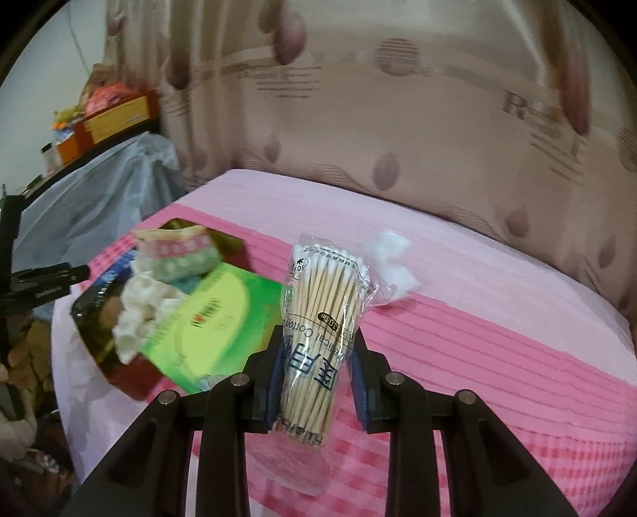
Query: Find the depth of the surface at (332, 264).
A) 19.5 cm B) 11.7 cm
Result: B)
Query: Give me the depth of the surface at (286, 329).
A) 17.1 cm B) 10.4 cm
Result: B)
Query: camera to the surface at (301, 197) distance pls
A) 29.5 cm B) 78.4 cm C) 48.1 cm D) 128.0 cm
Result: C)
